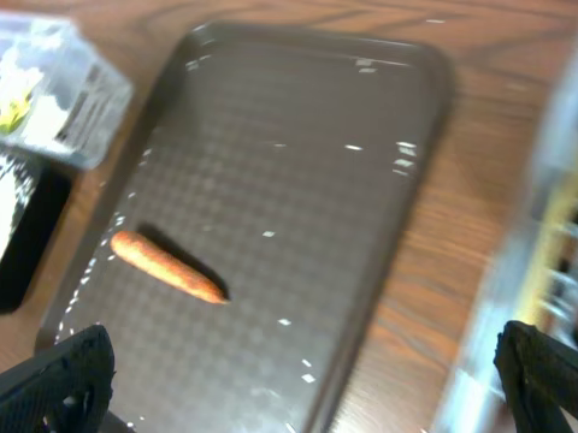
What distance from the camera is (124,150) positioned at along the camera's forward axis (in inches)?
16.74

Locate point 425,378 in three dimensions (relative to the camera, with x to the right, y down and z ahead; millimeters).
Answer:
(96, 113, 270)

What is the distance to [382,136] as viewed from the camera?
0.326m

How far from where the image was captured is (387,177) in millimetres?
315

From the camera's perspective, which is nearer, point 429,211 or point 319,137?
point 429,211

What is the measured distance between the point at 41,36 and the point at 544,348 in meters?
0.514

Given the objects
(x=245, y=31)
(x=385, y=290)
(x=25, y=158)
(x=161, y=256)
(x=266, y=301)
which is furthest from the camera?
(x=25, y=158)

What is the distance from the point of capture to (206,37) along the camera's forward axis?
42.9cm

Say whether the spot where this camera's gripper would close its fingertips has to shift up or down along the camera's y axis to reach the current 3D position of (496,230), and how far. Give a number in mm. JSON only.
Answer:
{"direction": "up", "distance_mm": 24}

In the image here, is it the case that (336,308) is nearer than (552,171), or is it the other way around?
(552,171)

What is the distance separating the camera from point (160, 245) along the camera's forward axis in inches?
14.99

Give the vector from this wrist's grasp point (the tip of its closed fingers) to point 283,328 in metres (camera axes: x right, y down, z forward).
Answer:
(-0.006, 0.056, 0.220)

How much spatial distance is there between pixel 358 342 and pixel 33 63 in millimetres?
529

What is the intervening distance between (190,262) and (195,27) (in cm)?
26.7

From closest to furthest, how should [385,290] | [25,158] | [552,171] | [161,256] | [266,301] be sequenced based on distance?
1. [552,171]
2. [385,290]
3. [266,301]
4. [161,256]
5. [25,158]

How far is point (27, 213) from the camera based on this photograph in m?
0.412

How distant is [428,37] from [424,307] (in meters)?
0.230

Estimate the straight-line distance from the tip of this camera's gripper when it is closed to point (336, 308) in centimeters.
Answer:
21.4

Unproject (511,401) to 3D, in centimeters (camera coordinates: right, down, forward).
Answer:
(4.8, 4.0, 8.4)

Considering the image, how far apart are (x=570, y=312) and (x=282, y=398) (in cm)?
20.7

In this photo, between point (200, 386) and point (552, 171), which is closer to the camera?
point (552, 171)

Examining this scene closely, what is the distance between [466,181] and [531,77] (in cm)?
9.6

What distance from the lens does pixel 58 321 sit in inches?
15.70

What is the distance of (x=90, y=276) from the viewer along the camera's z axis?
0.404 meters

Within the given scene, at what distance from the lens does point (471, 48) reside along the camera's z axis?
319 millimetres

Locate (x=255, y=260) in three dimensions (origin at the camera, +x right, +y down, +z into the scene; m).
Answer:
(-0.028, 0.038, 0.339)

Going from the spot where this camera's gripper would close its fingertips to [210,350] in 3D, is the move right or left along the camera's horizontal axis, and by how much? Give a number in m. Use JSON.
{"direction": "left", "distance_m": 0.069}
